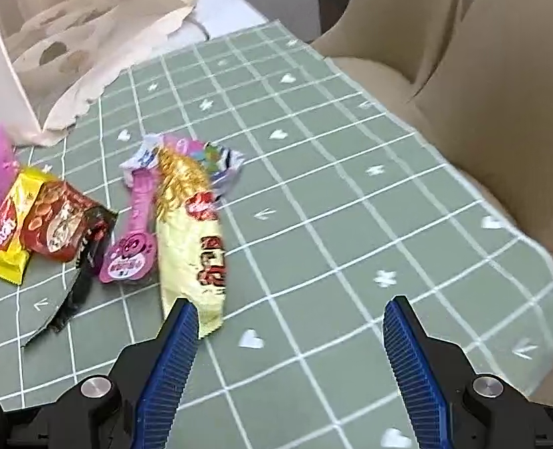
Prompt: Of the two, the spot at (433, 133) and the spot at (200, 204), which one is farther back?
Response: Given the spot at (433, 133) and the spot at (200, 204), the farther one from the lens is the spot at (433, 133).

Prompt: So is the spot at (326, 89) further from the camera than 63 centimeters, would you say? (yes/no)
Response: No

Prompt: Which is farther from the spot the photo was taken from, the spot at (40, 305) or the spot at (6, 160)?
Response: In terms of distance to the camera, between the spot at (40, 305) and the spot at (6, 160) the larger belongs to the spot at (6, 160).

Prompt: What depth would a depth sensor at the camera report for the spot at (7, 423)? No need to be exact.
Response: Measured from the camera, the spot at (7, 423) is 6 centimeters away.

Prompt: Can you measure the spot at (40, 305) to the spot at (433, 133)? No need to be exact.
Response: The vector from the spot at (40, 305) to the spot at (433, 133) has a length of 76 centimeters.

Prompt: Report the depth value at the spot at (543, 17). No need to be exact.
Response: The distance from the camera to the spot at (543, 17) is 49 centimeters.

